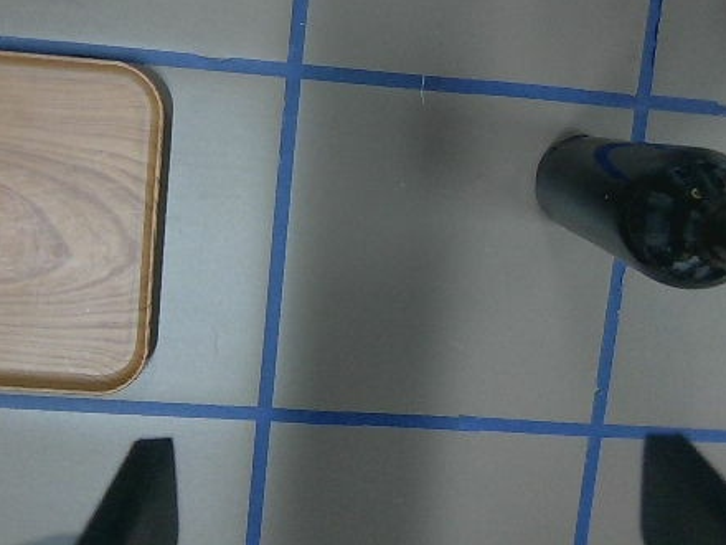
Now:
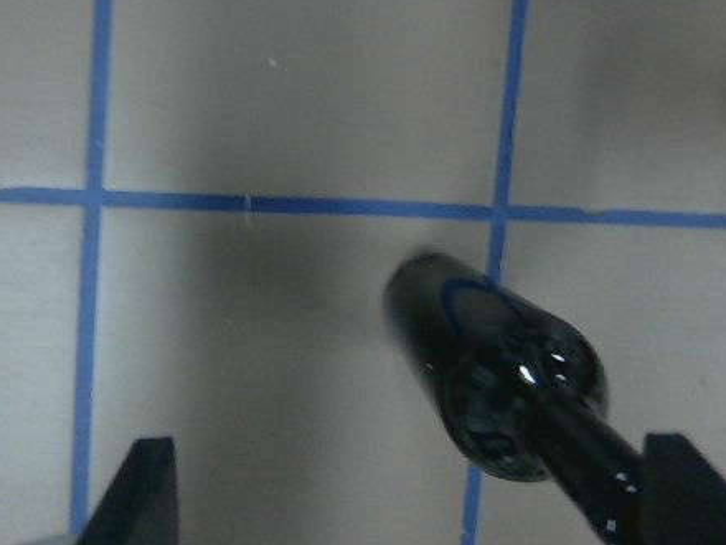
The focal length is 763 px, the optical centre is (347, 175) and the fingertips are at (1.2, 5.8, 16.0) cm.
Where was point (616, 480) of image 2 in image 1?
out of view
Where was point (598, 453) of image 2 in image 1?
out of view
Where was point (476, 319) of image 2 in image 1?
[639, 162]
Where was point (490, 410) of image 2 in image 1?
[668, 224]
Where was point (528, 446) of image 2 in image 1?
[708, 244]
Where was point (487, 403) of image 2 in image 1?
[664, 220]
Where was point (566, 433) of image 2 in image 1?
out of view
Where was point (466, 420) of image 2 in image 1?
[644, 236]
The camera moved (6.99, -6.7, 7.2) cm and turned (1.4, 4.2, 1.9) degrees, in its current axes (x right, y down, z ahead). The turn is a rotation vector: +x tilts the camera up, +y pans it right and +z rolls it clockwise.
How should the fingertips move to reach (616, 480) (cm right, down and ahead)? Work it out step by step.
Same point in image 1: out of view, so can't triangulate
Depth by eye ≈ 23.6 cm
Right of the camera = (x - centre x) × depth / focal length = (616 - 347) × 23.6 / 763 = 8.3 cm
Down from the camera = (y - centre y) × depth / focal length = (480 - 175) × 23.6 / 763 = 9.4 cm
From the fingertips = (right, down, depth) - fingertips = (8.3, 9.4, 23.6) - (1.2, 5.8, 16.0) = (7.1, 3.6, 7.6) cm
Would the fingertips close on that exact spot? no
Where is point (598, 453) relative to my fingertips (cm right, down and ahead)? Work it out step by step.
Same point in image 1: out of view, so can't triangulate
Depth by eye ≈ 25.0 cm
Right of the camera = (x - centre x) × depth / focal length = (598 - 347) × 25.0 / 763 = 8.2 cm
Down from the camera = (y - centre y) × depth / focal length = (453 - 175) × 25.0 / 763 = 9.1 cm
From the fingertips = (right, down, depth) - fingertips = (8.2, 9.1, 25.0) - (1.2, 5.8, 16.0) = (7.0, 3.3, 9.0) cm
Would the fingertips close on that exact spot? no
